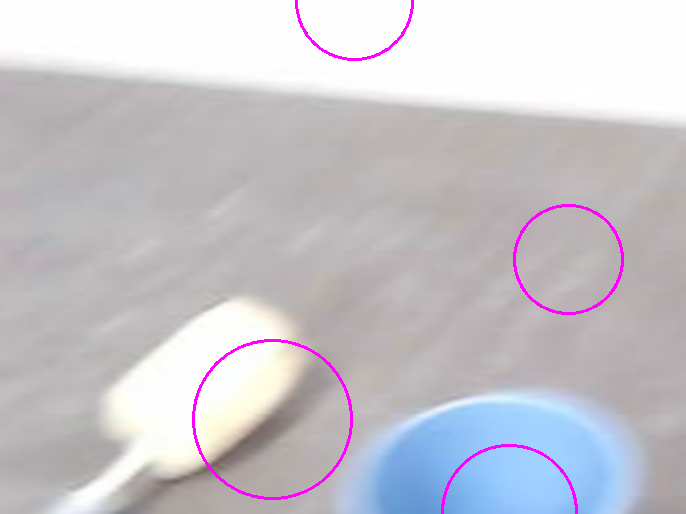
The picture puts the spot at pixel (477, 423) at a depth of 362 millimetres.
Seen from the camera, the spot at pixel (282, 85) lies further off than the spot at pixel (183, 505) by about 426 millimetres.
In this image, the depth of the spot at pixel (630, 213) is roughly 676 millimetres.
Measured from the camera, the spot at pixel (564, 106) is 817 millimetres away.
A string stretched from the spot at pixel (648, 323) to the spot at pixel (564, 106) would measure 281 millimetres.
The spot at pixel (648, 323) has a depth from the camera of 574 millimetres.
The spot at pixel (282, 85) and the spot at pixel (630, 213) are 351 millimetres apart.
